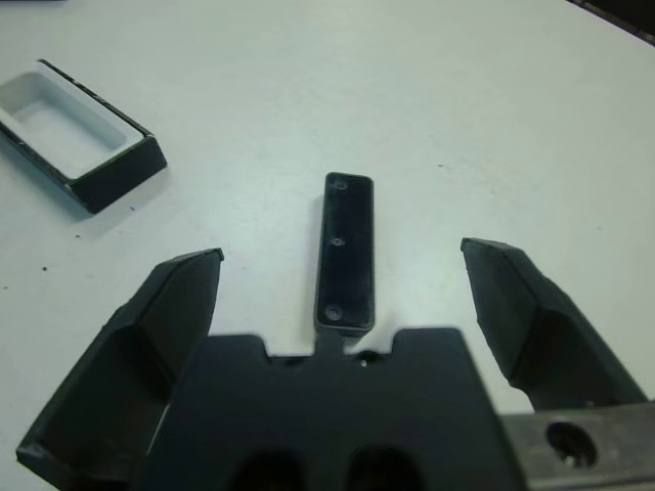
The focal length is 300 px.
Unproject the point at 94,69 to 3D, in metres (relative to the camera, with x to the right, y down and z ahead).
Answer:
(-0.172, -0.137, 0.210)

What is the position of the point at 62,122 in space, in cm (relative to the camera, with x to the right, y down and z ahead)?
(-16.4, -8.4, 17.6)

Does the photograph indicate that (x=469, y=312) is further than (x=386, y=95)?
No

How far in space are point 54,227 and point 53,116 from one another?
0.081 metres

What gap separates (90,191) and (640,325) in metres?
0.298

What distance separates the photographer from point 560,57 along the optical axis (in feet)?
0.980

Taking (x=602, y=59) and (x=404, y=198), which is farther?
(x=602, y=59)

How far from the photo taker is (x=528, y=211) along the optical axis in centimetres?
19.5

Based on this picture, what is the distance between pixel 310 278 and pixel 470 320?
84mm

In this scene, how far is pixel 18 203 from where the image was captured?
0.506ft

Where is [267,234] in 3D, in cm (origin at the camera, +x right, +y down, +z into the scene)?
(-3.8, -1.5, 16.3)

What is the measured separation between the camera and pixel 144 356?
0.074 metres

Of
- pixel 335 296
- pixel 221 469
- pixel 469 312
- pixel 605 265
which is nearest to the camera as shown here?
pixel 221 469

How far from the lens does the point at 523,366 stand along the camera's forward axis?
80mm

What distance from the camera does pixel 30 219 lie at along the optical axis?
15.1cm

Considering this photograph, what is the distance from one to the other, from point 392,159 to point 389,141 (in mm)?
17

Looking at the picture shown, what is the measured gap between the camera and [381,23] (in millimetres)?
285

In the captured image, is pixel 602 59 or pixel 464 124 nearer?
pixel 464 124

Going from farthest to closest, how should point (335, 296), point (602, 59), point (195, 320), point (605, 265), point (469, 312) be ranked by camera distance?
point (602, 59) → point (605, 265) → point (469, 312) → point (335, 296) → point (195, 320)

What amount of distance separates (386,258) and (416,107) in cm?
13.6

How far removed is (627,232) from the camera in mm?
197

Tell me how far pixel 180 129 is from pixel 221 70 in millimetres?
68

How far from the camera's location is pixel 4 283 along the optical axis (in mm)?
135
